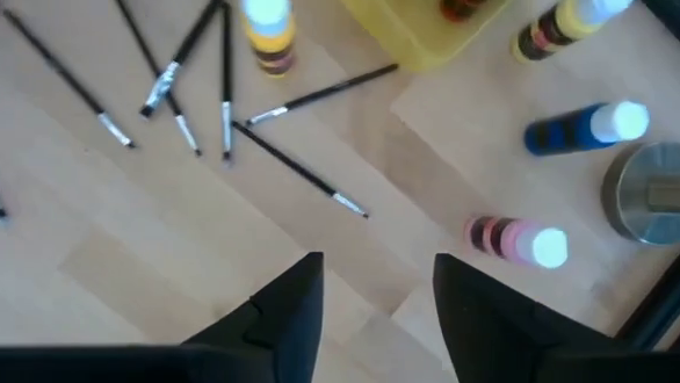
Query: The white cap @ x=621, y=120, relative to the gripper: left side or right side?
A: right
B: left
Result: A: right
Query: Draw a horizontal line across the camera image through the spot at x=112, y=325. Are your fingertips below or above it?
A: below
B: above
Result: B: above
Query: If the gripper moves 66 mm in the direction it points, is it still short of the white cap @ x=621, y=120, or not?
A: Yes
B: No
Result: A: Yes
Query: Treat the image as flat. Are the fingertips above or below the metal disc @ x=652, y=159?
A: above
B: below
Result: B: below
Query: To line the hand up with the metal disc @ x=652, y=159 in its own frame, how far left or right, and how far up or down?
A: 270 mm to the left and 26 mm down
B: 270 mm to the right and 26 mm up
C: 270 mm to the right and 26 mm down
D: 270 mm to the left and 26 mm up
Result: C: 270 mm to the right and 26 mm down
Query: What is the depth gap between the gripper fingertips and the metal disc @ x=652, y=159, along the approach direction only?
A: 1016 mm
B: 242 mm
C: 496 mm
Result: B: 242 mm
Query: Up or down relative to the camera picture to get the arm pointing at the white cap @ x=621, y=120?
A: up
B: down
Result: A: up
